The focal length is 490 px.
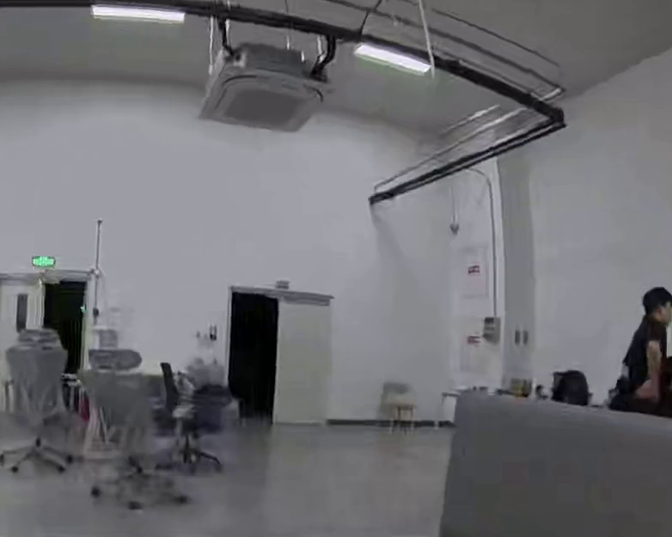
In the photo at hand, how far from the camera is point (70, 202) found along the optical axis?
21.213 ft

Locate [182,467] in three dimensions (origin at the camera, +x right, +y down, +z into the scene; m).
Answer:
(-1.324, 1.804, 4.012)

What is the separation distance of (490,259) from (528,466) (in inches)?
290.17

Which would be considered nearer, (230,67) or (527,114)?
(230,67)

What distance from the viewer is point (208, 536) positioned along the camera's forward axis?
8.190ft

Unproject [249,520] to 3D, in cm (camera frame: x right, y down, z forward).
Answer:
(-48.7, 163.9, 289.6)

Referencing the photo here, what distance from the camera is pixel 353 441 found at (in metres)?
6.595

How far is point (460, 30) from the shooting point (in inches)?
235.30

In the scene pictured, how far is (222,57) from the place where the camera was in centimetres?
390.6

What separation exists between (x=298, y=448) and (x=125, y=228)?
401.3cm

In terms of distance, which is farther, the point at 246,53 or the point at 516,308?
the point at 516,308

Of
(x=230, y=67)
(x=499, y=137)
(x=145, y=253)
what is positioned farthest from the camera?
(x=499, y=137)

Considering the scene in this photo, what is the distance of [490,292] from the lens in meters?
8.260

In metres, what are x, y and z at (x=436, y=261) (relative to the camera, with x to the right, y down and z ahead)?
(1.867, -0.166, 9.134)

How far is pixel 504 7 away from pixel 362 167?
391.3 centimetres

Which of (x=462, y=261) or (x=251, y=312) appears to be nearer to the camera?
(x=251, y=312)

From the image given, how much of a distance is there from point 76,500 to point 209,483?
46.60 inches

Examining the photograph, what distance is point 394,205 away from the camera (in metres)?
8.896

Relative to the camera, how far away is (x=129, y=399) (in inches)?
108.55

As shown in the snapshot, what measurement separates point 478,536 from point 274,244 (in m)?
6.645

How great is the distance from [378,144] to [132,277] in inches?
195.87

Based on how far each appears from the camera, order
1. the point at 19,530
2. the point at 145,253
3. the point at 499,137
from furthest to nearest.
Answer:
1. the point at 499,137
2. the point at 145,253
3. the point at 19,530

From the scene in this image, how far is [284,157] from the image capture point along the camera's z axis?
8.104 metres
